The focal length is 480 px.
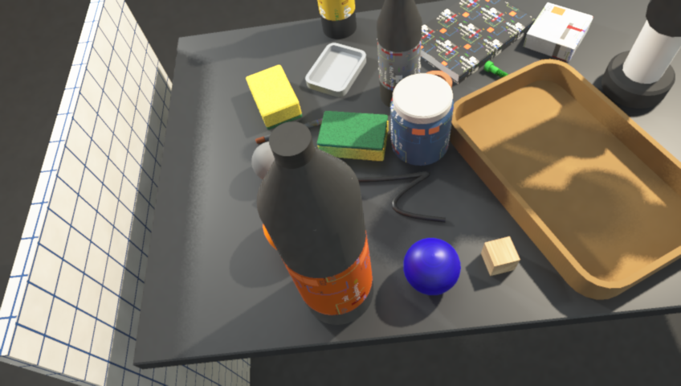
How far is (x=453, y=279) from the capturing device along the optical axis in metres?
0.548

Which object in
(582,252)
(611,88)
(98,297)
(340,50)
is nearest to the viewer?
(582,252)

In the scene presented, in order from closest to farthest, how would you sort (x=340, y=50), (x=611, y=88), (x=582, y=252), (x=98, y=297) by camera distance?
(x=582, y=252)
(x=98, y=297)
(x=611, y=88)
(x=340, y=50)

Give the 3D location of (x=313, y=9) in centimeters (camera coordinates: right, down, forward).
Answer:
(-11.3, -77.1, 203.6)

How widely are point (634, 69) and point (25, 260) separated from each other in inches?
31.40

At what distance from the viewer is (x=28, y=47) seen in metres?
2.106

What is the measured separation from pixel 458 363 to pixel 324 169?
105.6cm

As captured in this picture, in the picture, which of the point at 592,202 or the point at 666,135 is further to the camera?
the point at 666,135

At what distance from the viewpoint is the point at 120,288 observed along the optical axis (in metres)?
0.699

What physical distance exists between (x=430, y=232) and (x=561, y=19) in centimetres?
42.0

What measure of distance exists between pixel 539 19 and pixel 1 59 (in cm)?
222.8

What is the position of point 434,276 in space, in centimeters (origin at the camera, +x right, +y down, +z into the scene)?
(10.4, 9.3, 54.0)

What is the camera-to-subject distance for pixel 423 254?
54.7cm

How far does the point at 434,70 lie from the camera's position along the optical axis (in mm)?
775

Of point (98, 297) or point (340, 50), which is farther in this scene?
point (340, 50)

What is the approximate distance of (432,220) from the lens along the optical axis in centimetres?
63.6

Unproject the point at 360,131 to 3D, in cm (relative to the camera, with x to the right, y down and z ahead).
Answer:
(2.8, -8.7, 68.8)

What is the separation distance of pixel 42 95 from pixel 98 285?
5.412ft

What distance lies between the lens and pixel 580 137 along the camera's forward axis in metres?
0.678

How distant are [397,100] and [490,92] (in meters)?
0.172

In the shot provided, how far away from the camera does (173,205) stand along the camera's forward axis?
69.6cm

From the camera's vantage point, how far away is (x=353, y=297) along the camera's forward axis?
0.521 metres
